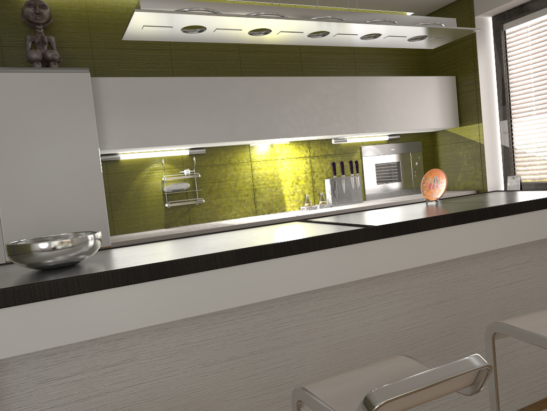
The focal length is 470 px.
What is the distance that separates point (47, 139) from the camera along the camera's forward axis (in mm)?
2590

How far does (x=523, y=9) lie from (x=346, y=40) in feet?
7.01

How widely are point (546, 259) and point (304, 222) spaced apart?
1403mm

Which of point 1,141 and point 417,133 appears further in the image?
point 417,133

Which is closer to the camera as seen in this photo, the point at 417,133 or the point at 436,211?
the point at 436,211

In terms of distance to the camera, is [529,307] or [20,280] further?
[529,307]

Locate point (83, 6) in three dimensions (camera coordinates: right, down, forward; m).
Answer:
(-1.24, -1.30, 3.09)

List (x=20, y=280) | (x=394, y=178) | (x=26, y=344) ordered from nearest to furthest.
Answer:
(x=26, y=344)
(x=20, y=280)
(x=394, y=178)

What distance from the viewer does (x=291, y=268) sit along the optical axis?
171 cm

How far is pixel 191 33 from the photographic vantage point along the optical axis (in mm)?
1949

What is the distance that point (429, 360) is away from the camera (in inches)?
89.2

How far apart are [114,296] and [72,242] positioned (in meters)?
0.27

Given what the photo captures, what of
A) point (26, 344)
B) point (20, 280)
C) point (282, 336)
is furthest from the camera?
point (282, 336)

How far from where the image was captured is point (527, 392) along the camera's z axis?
8.41 ft

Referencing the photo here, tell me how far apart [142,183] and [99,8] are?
1.18m

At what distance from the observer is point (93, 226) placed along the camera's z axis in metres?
2.69

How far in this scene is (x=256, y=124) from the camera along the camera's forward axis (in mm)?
3258

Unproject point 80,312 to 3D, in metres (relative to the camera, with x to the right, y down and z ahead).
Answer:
(-0.58, 0.32, 1.42)

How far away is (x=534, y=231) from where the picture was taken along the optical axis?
2.27 m

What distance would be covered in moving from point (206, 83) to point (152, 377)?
199 cm

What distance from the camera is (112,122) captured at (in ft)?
9.37

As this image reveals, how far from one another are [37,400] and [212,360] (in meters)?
0.60

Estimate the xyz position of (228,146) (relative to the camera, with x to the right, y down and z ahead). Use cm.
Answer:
(-34, -44, 352)
